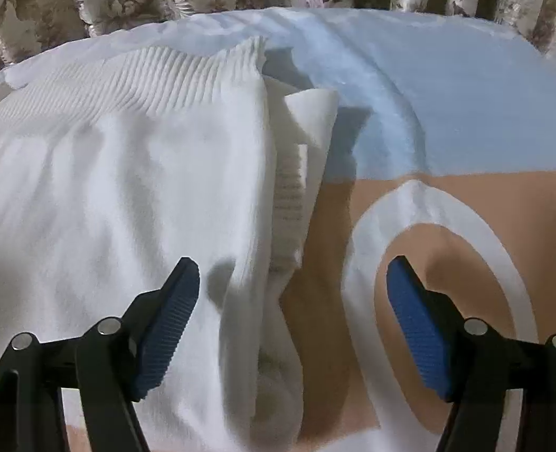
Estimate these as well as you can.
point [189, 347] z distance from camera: 5 inches
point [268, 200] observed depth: 6 inches
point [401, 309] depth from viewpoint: 4 inches
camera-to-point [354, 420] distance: 5 inches
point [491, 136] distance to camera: 7 inches
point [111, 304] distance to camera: 6 inches
